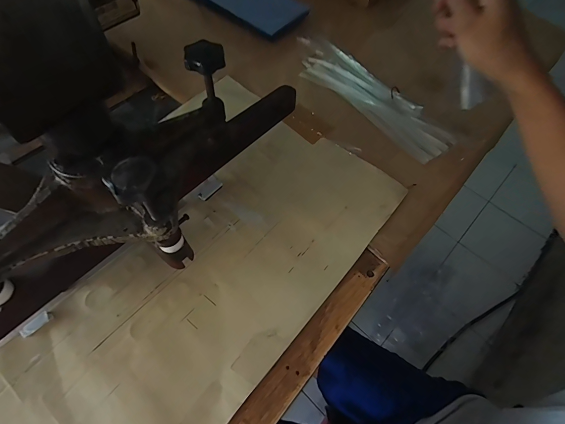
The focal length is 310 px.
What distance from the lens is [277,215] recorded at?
1.243 feet

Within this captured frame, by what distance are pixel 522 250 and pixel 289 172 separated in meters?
1.451

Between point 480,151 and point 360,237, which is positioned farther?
point 480,151

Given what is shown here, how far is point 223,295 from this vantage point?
1.074ft

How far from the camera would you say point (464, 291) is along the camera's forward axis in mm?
1218

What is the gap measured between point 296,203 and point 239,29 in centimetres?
34.7

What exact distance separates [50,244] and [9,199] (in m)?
0.078

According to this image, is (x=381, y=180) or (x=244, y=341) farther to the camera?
(x=381, y=180)

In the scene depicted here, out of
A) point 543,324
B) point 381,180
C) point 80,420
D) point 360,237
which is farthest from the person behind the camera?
point 543,324

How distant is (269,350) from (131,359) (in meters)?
0.128

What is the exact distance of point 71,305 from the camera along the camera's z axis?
12.38 inches

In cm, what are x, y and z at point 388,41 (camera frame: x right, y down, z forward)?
(19.1, -30.6, 56.5)

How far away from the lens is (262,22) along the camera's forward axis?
1.714ft

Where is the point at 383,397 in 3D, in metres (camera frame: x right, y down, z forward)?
(0.164, 0.300, 0.507)

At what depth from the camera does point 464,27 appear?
0.292 metres

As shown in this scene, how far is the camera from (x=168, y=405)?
0.901 feet

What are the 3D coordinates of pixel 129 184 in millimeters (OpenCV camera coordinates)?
(-95, -17, 196)

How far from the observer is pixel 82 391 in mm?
278

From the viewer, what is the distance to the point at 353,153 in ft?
1.406

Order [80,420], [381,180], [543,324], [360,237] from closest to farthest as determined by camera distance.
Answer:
[80,420] < [360,237] < [381,180] < [543,324]

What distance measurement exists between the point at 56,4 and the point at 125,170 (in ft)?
0.291

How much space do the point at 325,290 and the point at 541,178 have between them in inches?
10.47

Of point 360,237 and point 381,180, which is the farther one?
point 381,180
